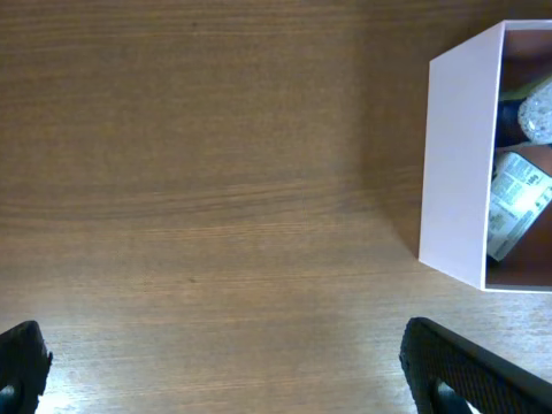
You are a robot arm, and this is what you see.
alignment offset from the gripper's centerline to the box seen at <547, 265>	right by 31 centimeters, down by 13 centimeters
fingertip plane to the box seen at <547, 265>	22 centimeters
